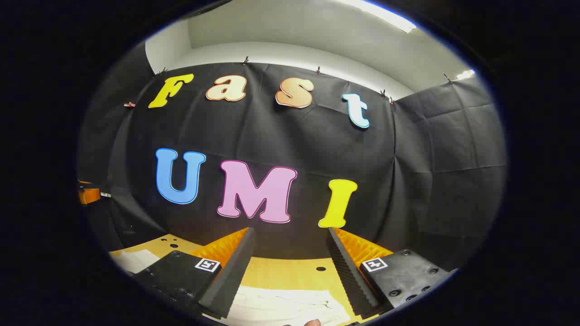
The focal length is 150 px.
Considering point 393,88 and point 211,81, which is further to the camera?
point 393,88

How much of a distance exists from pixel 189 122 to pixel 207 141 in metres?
0.195

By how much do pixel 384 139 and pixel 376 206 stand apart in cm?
51.5

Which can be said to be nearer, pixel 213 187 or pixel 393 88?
pixel 213 187

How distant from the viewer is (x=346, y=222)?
2.497 ft

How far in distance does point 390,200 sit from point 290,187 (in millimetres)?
679

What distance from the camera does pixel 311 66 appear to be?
102.5cm

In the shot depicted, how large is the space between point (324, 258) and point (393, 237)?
0.478 m

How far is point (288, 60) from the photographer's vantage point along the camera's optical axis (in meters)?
1.006

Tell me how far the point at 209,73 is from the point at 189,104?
31.6cm

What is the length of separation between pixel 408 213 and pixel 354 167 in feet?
1.696

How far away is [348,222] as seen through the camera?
76.3 cm

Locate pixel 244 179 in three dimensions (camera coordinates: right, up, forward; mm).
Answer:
(-230, -69, 691)

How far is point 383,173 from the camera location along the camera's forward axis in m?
0.806

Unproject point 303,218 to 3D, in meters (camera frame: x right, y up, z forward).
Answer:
(0.067, -0.316, 0.729)

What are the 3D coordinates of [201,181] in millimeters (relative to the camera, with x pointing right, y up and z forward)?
(-462, -88, 647)

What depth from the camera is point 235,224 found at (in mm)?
671

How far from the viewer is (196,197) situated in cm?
63.4

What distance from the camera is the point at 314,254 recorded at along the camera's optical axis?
74.1 centimetres

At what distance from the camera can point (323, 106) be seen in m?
0.793
